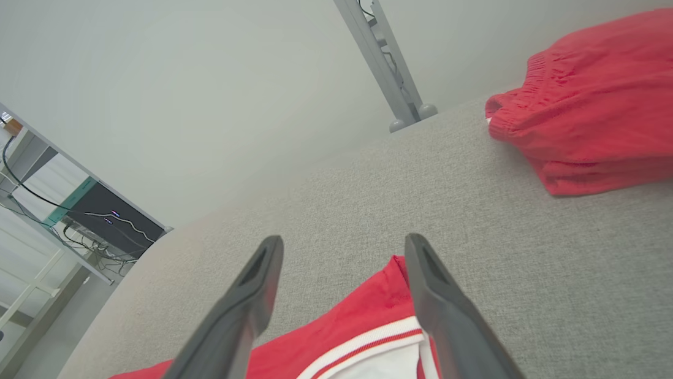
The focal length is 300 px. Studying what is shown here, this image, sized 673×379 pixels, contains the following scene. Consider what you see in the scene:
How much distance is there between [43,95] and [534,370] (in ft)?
3.849

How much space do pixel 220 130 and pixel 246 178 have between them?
0.166 metres

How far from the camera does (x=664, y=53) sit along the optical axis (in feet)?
0.644

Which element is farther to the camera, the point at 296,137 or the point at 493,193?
the point at 296,137

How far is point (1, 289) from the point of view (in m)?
1.611

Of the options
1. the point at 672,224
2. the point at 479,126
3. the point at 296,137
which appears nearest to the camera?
the point at 672,224

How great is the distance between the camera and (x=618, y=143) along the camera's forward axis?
172mm

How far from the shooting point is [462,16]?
553 millimetres

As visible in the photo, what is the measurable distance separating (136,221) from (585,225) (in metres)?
1.636

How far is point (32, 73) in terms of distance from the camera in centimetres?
76.2

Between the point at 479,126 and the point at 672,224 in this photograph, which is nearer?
the point at 672,224

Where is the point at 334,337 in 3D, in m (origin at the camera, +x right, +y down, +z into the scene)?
(-0.001, 0.100, 0.202)

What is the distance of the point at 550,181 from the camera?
21.9cm

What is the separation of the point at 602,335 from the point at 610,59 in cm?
20.0

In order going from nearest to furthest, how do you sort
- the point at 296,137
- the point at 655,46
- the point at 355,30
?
the point at 655,46, the point at 355,30, the point at 296,137

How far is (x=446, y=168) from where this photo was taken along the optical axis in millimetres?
299

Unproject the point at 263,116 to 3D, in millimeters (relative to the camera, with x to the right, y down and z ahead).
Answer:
(-181, -182, 760)

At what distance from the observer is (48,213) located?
1.341 m

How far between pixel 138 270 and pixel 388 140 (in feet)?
1.891

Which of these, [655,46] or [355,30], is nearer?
[655,46]

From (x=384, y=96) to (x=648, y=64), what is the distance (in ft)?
1.682

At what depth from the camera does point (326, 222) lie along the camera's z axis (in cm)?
33.8

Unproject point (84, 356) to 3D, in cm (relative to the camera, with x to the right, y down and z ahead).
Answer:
(-41.9, 27.9, 48.9)
